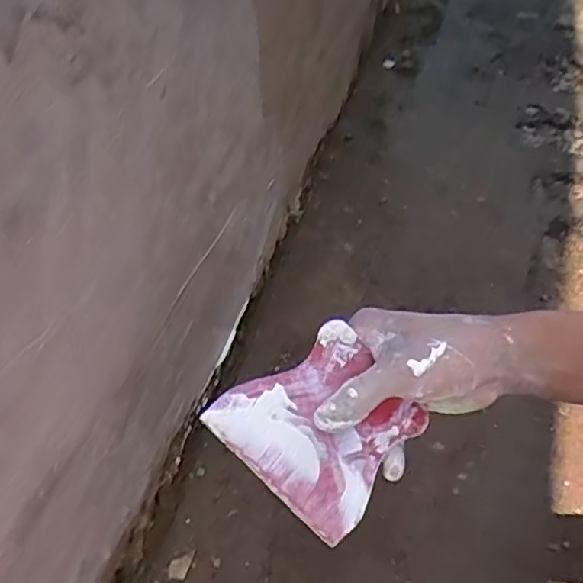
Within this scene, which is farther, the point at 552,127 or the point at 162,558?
the point at 552,127

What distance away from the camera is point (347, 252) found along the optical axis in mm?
919

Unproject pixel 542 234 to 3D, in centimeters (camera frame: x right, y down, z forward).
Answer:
(40.3, -9.1, 98.1)

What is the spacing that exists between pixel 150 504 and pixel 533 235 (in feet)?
2.382

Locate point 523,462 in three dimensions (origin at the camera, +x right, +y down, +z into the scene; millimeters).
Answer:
(261, 192, 688)

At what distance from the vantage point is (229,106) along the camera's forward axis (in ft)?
1.703

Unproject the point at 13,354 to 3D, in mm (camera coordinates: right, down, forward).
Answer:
(-129, 29, 284)

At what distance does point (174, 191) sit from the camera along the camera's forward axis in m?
0.443

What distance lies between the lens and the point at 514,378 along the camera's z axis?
0.400 metres

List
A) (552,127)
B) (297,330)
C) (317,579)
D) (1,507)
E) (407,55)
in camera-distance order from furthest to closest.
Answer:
(407,55), (552,127), (297,330), (317,579), (1,507)

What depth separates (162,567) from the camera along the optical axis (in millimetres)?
585

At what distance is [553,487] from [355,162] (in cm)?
62.2

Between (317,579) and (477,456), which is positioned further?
(477,456)

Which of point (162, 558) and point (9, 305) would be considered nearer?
point (9, 305)

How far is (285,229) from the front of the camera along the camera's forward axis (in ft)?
2.912

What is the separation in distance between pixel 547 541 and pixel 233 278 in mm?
425

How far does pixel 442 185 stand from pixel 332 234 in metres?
0.238

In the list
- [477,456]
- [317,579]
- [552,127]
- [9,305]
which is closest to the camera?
[9,305]

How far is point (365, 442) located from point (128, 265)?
19.4 cm

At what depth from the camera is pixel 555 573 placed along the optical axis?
60.7cm

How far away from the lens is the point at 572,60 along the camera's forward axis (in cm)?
148.4

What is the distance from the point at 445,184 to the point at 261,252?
436 mm

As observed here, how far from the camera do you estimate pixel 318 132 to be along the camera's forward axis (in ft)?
3.297
